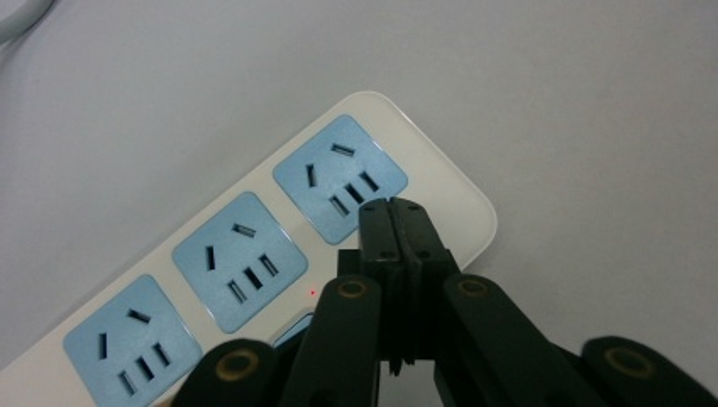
### What's the depth of the white power strip located at (254, 255) in this frame? Round it. Don't use digits.
Five inches.

### In this image, is the end blue socket located at (339, 178) over 2.5 inches away from the camera?
Yes.

### Can you estimate how far the spot at pixel (283, 151) is from the end blue socket located at (339, 178)? Round it. Don't use digits.
One inch.

### So how far is the spot at pixel (574, 173) from the white power strip located at (254, 255)? Round it. Don't use digits.
Five inches.

### is the spot at pixel (574, 173) further away than 5 inches from cam
Yes.

